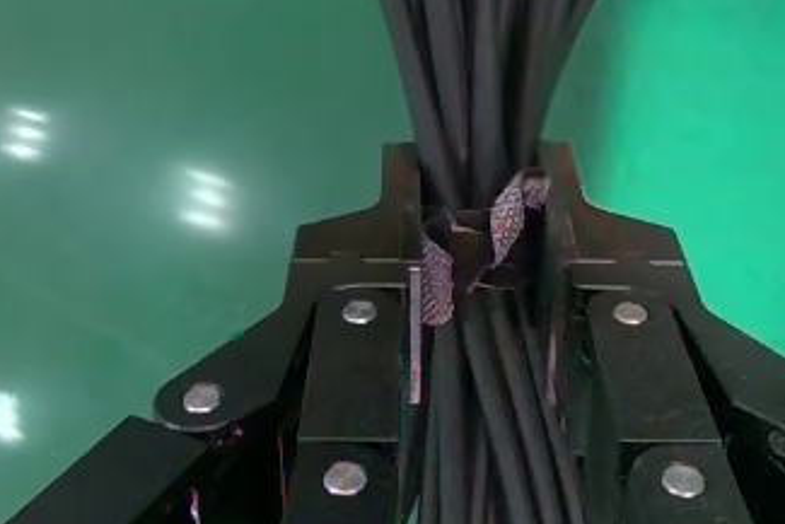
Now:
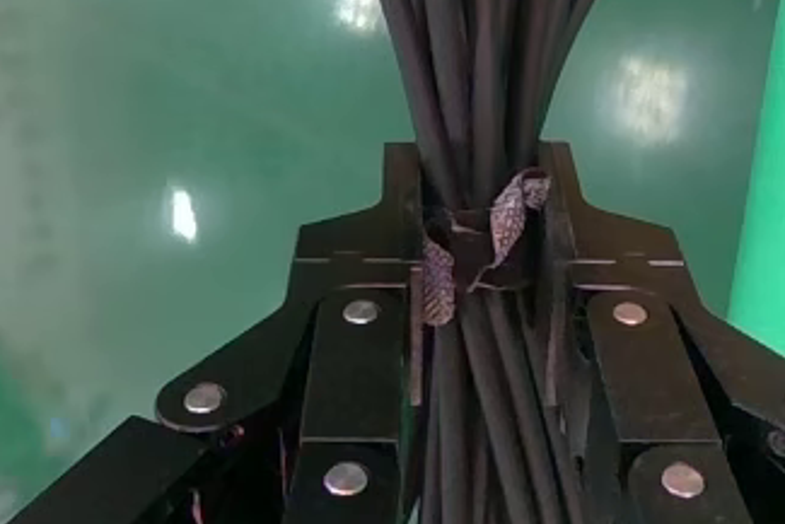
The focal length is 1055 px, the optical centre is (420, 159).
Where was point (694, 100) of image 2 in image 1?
hidden
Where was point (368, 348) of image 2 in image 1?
on the gripper
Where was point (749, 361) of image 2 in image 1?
on the gripper
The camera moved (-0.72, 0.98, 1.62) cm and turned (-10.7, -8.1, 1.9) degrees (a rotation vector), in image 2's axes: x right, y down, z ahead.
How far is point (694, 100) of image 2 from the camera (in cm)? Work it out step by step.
Match in image 1: hidden, so can't triangulate
Depth: about 46.5 cm
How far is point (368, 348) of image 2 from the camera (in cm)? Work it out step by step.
Match in image 1: it moves with the camera, so can't triangulate
Depth: about 11.5 cm
